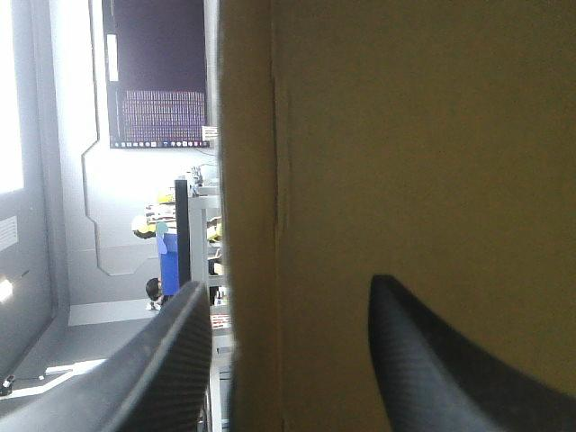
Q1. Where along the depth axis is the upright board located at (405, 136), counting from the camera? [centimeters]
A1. 15.6 centimeters

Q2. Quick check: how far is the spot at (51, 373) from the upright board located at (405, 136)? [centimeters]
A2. 268.8 centimeters

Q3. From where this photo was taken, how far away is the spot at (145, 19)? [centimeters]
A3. 357.6 centimeters

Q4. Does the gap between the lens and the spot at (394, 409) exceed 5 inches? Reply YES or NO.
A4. NO

